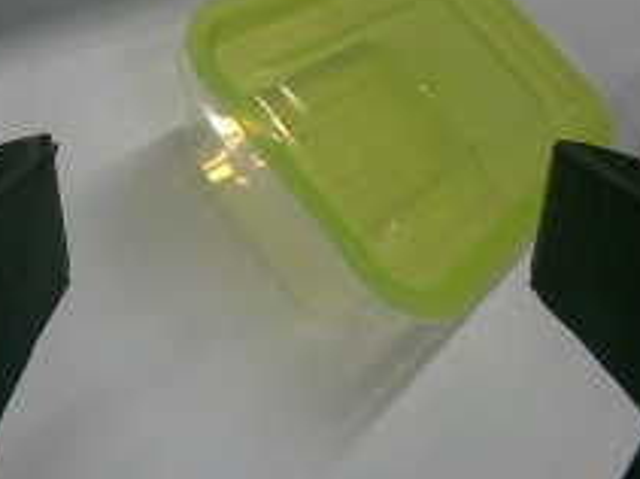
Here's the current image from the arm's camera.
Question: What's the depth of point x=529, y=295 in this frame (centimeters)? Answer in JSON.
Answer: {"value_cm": 27.0}

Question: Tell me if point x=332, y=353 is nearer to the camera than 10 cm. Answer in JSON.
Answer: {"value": false}

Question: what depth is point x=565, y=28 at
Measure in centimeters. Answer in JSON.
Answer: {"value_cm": 38.2}

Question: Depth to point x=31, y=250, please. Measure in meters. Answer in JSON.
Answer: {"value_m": 0.090}

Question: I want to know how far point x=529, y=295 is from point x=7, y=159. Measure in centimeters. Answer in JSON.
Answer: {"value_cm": 22.2}

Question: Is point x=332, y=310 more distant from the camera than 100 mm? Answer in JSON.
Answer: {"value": true}

